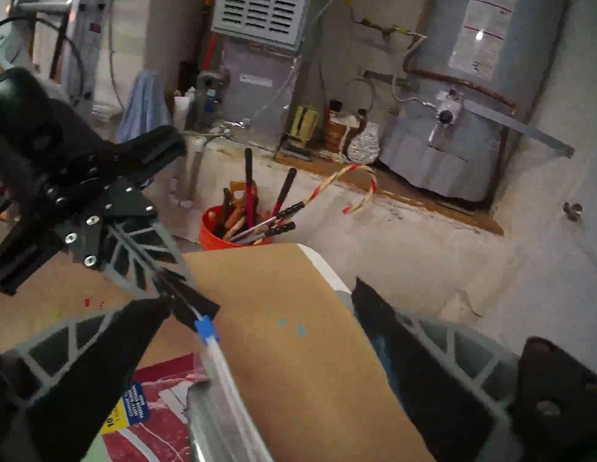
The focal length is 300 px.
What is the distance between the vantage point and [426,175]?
1331 millimetres

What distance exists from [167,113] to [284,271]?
0.897 m

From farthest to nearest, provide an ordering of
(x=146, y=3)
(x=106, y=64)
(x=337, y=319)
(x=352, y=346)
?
(x=106, y=64) → (x=146, y=3) → (x=337, y=319) → (x=352, y=346)

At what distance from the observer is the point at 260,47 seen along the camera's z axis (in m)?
1.207

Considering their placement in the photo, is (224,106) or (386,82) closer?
(224,106)

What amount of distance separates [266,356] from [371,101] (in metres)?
1.629

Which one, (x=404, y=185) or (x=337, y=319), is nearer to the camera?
(x=337, y=319)

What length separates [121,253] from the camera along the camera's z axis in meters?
0.156

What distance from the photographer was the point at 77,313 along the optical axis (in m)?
0.258

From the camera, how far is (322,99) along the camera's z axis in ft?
5.627

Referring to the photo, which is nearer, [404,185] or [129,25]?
[129,25]

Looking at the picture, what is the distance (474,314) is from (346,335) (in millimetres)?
1381

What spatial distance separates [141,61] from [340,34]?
3.620 feet

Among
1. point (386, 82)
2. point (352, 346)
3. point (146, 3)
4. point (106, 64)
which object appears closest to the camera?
point (352, 346)

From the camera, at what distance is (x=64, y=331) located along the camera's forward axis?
2.61 inches

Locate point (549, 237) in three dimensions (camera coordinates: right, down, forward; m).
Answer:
(1.022, 0.030, 1.129)

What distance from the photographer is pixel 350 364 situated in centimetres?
32.8

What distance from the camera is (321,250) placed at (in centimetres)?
147.8

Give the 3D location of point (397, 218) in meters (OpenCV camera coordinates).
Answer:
(0.440, -0.055, 1.345)

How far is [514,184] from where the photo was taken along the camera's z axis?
1.394m

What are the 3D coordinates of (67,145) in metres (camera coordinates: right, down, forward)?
(-0.135, -0.051, 0.149)

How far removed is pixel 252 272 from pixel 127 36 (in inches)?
49.69

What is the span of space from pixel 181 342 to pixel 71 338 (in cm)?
24.1
